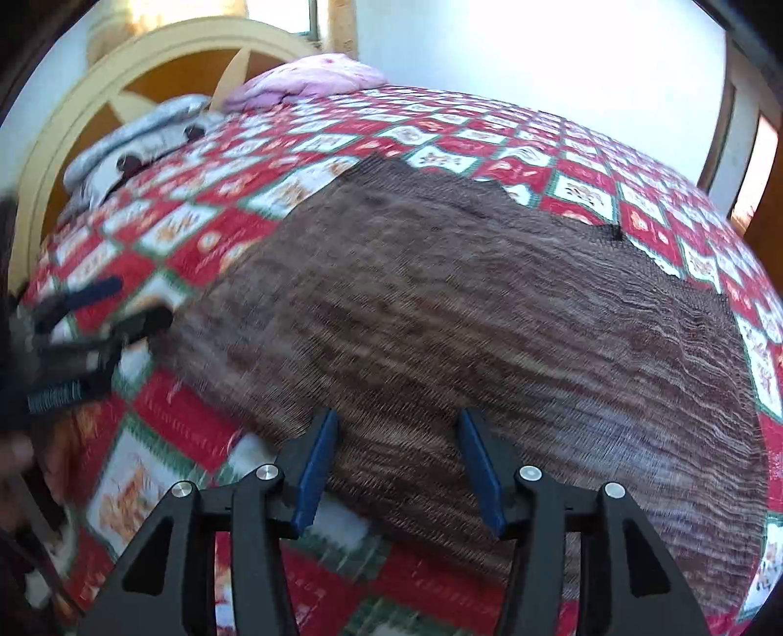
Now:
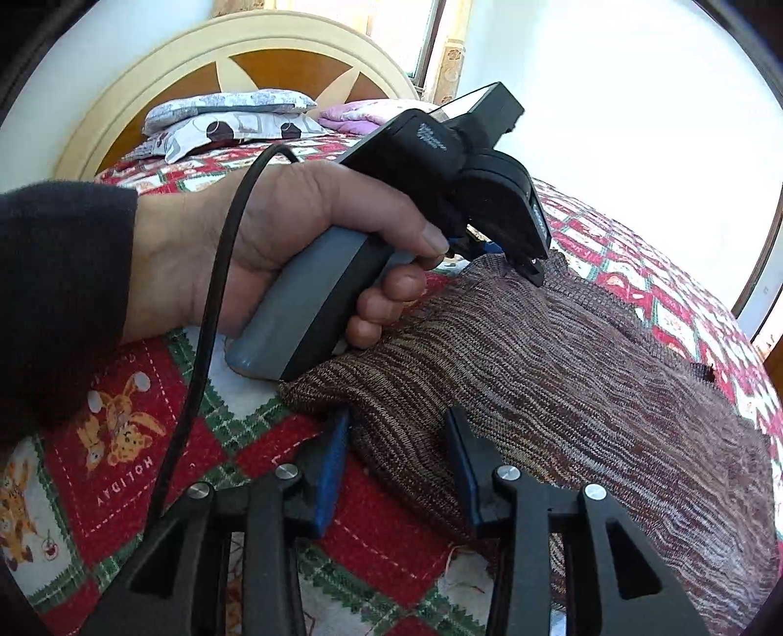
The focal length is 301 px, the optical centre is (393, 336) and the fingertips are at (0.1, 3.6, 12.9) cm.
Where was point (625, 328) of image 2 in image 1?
[469, 207]
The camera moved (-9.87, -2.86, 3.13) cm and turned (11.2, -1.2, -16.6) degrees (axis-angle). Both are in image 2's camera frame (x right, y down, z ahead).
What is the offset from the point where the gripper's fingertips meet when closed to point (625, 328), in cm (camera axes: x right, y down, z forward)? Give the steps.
Same point in image 1: (469, 207)
Lens distortion: too large to triangulate
Estimated depth ≈ 18.3 cm
Right of the camera ≈ 18.0 cm
Down from the camera ≈ -0.6 cm
Offset = (right, down, depth) − fingertips = (18.0, -0.6, 18.3) − (0.1, 3.6, 12.9) = (17.9, -4.2, 5.4) cm
If I closed now, would that point be between the fingertips? no
